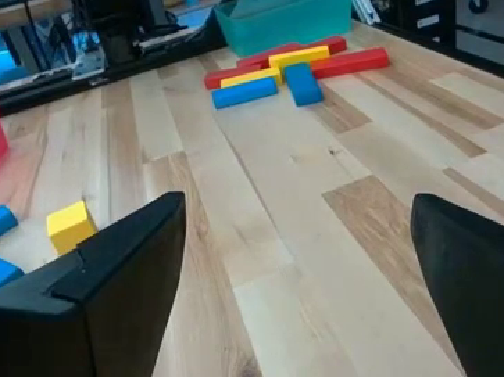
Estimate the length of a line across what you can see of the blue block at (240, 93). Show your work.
Actual size ≈ 6.5 cm
Edges: (213, 100), (276, 85)
Size in the image = √((276 − 213)² + (100 − 85)²) = 65 px
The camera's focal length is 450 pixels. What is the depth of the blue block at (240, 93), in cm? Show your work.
Distance = focal length × actual size ÷ size in the image = 450 × 6.5 ÷ 65 = 45.0 cm
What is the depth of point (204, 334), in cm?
24.1
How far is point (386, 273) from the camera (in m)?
0.25
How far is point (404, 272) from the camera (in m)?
0.25
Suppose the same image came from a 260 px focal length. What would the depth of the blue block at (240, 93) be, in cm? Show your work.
Distance = focal length × actual size ÷ size in the image = 260 × 6.5 ÷ 65 = 26.0 cm
